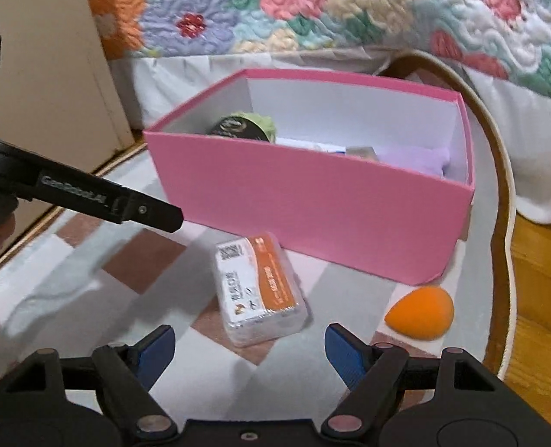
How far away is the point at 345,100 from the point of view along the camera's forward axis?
14.90 inches

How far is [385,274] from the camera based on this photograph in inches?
10.33

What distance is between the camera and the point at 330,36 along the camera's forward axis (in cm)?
40.5

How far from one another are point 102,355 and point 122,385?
1.9 centimetres

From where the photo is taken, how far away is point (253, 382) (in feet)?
0.686

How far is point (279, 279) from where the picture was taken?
23.8 cm

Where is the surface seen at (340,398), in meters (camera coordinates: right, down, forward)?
(0.047, 0.119, 0.196)

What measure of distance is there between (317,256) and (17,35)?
482 millimetres

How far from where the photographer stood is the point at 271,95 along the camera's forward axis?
0.420 m

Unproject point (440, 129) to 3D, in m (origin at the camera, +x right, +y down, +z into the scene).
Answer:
(0.199, -0.117, 0.341)

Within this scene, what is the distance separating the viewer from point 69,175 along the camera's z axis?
129 mm

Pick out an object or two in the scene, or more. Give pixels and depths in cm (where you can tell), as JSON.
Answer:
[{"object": "white skirt", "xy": [545, 152]}, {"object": "orange egg-shaped sponge", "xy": [420, 310], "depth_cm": 20.7}, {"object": "beige cardboard panel", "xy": [36, 66], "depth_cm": 32.0}, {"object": "orange-white packet", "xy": [257, 287], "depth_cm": 23.4}, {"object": "pink box", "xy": [308, 200], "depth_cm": 24.7}]

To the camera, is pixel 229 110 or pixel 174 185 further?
pixel 229 110

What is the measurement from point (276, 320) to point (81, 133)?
0.426 m

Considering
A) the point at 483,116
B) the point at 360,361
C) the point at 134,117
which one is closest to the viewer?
the point at 360,361

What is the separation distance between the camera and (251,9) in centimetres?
43.3

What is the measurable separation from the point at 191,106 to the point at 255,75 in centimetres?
12.2

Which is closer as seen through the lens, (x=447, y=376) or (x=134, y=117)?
(x=447, y=376)
